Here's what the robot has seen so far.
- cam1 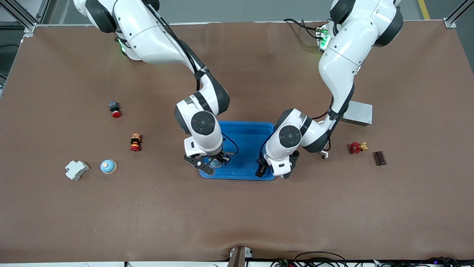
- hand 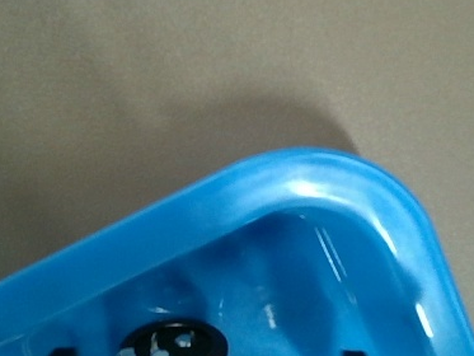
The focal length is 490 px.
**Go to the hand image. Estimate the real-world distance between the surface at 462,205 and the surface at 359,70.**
0.054 m.

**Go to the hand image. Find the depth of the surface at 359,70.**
0.137 m.

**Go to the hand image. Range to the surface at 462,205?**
0.149 m.

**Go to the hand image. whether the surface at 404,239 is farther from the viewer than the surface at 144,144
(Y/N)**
N.

